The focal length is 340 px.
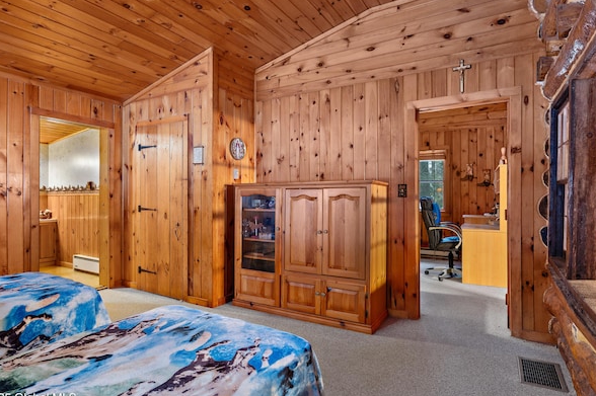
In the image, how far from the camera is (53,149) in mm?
5972

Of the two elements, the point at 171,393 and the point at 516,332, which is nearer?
the point at 171,393

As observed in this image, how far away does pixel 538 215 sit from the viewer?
270cm

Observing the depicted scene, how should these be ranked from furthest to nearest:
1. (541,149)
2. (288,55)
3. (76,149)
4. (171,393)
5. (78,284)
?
(76,149) > (288,55) > (541,149) > (78,284) > (171,393)

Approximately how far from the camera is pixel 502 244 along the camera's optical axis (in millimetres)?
4326

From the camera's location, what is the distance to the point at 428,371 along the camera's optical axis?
2.21m

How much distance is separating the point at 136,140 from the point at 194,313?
341 centimetres

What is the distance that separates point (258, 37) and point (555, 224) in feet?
10.2

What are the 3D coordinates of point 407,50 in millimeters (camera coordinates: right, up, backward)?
(1060, 1425, -3243)

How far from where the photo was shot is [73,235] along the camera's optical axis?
5.36m

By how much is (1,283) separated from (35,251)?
6.04 ft

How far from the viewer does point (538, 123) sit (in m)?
2.70

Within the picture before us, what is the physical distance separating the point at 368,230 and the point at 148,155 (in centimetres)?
287

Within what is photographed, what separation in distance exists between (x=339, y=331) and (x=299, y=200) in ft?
4.05

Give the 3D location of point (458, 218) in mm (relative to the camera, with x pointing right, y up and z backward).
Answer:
(3257, -413, -6783)

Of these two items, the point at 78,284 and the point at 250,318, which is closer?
the point at 78,284

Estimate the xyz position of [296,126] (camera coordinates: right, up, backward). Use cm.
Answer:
(-2, 83, -386)

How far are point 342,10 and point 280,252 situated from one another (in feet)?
8.14

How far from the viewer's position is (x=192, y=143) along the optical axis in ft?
12.3

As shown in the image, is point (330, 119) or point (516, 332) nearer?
point (516, 332)

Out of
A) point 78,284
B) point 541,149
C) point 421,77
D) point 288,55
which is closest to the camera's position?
point 78,284

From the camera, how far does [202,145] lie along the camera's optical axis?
144 inches

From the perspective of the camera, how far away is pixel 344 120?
11.7 feet
